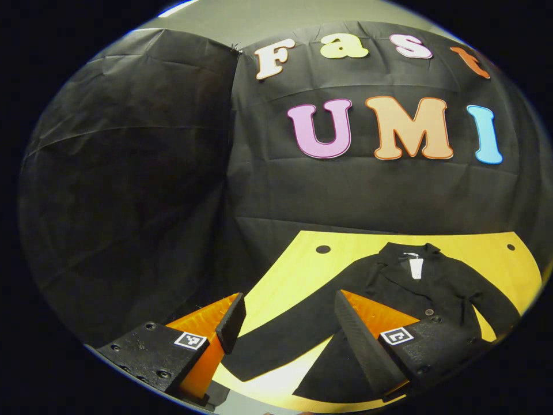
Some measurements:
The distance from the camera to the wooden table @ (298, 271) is 51.5 centimeters.
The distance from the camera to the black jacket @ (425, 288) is 29.1 centimeters.
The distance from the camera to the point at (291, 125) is 77.6 centimeters.
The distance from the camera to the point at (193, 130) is 67.6 centimeters.
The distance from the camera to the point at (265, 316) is 36.3 centimeters.
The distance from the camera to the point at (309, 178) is 81.5 centimeters.
